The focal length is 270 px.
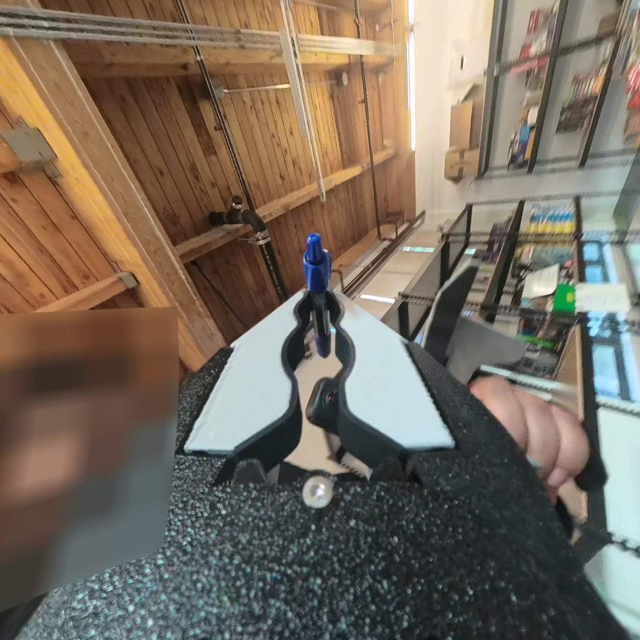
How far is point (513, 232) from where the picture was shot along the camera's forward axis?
2812 millimetres

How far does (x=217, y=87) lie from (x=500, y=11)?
3794 mm

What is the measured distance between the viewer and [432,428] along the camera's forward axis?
0.224ft

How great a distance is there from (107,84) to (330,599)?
2.88m

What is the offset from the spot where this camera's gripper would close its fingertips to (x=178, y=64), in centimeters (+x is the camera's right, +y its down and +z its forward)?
(-101.8, -182.7, 177.9)

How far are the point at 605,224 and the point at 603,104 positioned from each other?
4.962 feet

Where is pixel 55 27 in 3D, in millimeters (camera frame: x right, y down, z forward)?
(-1197, -1324, 1215)

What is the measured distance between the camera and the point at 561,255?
2.27 meters

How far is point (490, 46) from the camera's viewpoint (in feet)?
10.56

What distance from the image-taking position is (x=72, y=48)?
1.45m

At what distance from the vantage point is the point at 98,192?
1.50 m

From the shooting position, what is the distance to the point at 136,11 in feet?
6.11

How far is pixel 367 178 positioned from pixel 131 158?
12.140 feet

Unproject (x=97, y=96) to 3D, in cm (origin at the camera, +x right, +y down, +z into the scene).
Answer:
(-151.4, -152.1, 182.8)

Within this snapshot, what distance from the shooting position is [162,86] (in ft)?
6.92

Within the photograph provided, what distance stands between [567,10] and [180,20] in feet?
13.81

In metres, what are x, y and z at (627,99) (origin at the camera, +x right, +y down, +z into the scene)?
(3.583, -2.573, 3.128)

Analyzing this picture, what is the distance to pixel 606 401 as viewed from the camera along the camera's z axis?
1861 millimetres

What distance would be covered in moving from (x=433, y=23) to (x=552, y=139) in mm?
2313

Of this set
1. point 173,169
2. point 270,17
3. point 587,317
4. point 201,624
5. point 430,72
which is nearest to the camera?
point 201,624

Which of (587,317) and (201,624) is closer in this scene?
(201,624)

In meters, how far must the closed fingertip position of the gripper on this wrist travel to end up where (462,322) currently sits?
0.09

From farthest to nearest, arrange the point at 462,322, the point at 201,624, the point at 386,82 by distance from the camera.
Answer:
the point at 386,82
the point at 462,322
the point at 201,624

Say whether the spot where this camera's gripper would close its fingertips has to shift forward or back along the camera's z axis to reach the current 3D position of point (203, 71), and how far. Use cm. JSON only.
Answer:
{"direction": "forward", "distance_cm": 172.5}

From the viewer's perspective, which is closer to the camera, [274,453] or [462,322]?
[274,453]

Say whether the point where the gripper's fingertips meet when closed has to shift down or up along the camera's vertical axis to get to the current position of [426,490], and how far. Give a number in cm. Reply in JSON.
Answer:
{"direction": "down", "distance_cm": 4.7}
